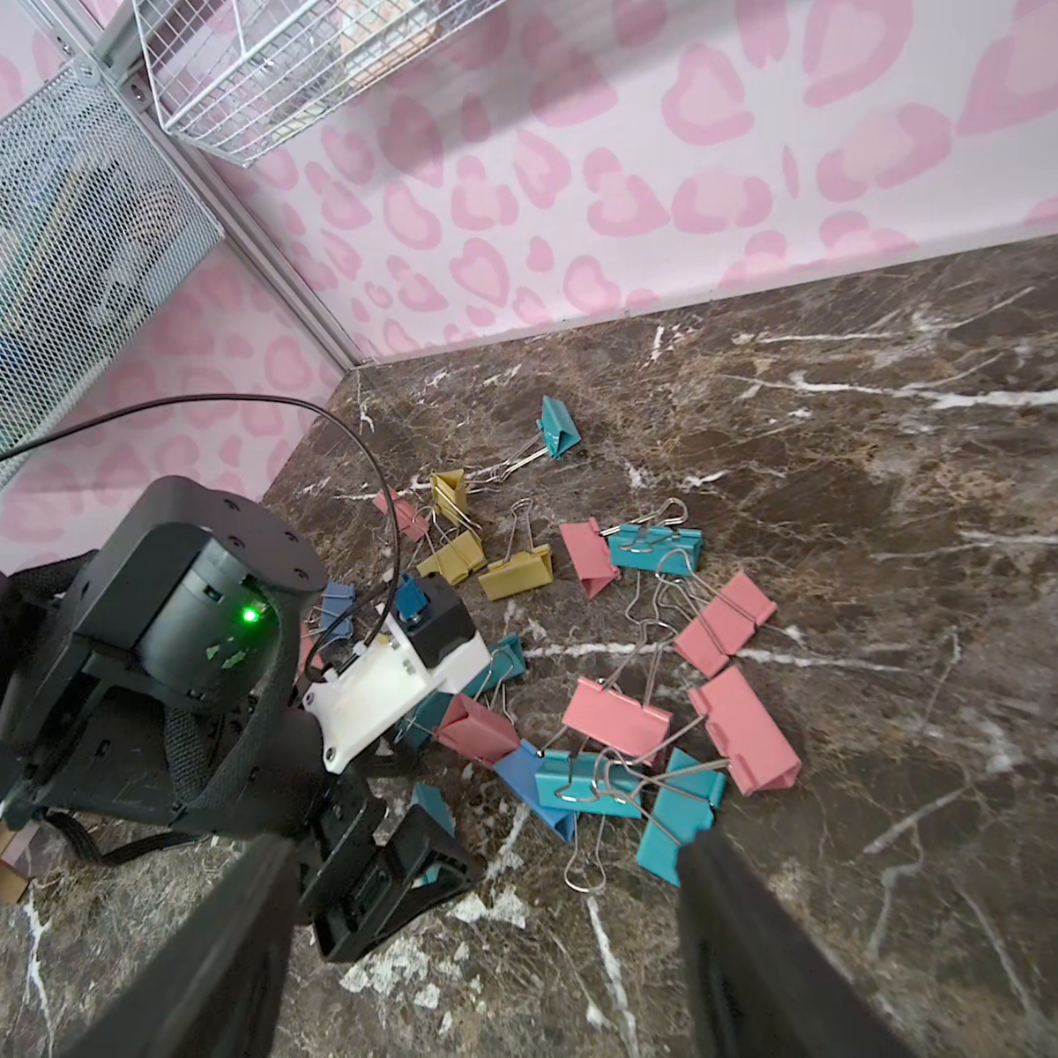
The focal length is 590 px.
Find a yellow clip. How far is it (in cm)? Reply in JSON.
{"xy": [521, 570], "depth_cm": 41.3}
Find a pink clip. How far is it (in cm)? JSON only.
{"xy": [592, 556], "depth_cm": 38.8}
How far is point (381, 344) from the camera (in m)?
0.82
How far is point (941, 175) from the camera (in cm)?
38.5
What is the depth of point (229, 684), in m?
0.21
